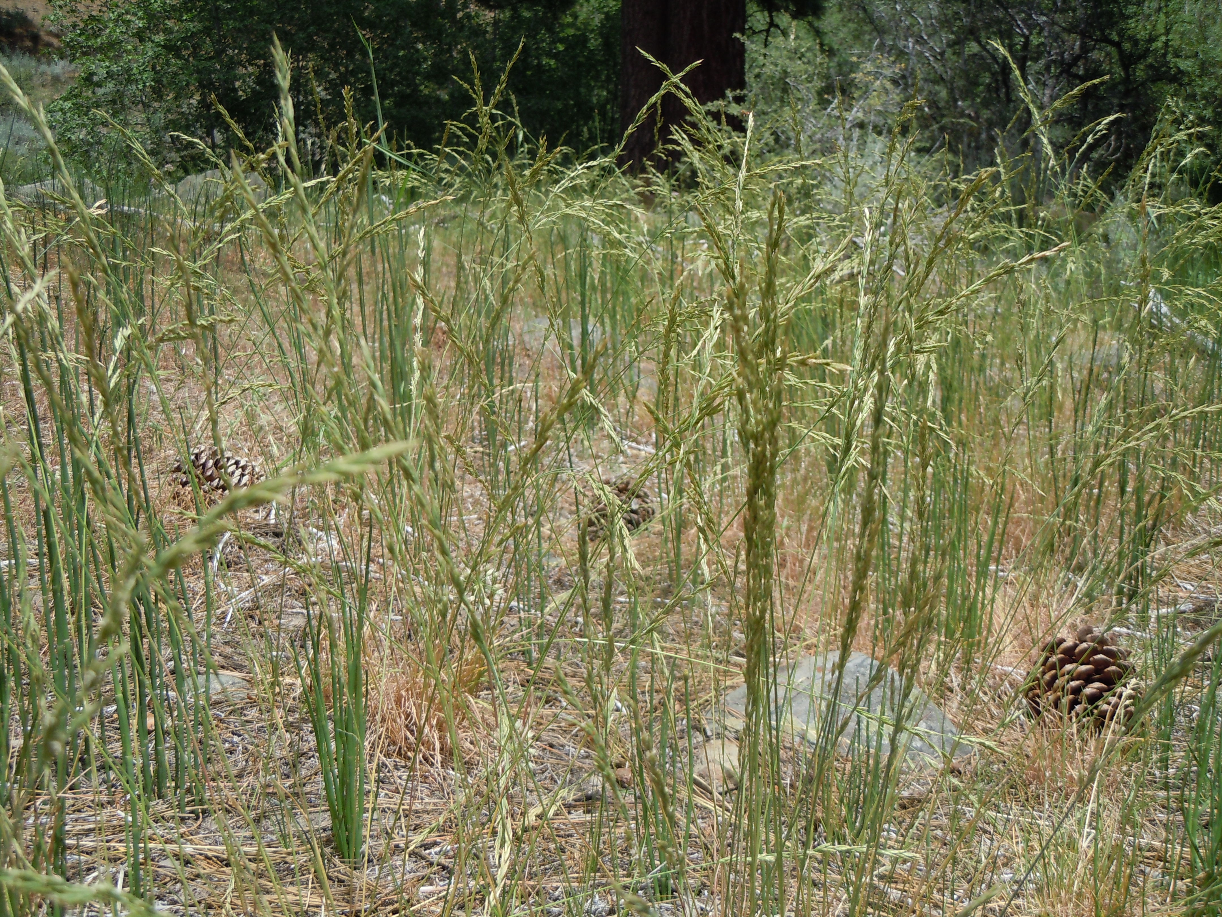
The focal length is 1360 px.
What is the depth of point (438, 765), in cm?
131.8
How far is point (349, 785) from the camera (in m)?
1.130
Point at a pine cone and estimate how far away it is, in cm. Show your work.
Pixel: (1083, 680)
Endpoints: (1028, 677), (1132, 681)
Size in the image = sqrt((1132 - 1028)^2 + (681 - 677)^2) = 104 px
Actual size: about 11.1 cm
Depth = focal length * actual size / size in the image = 1360 * 11.1 / 104 = 145.2 cm
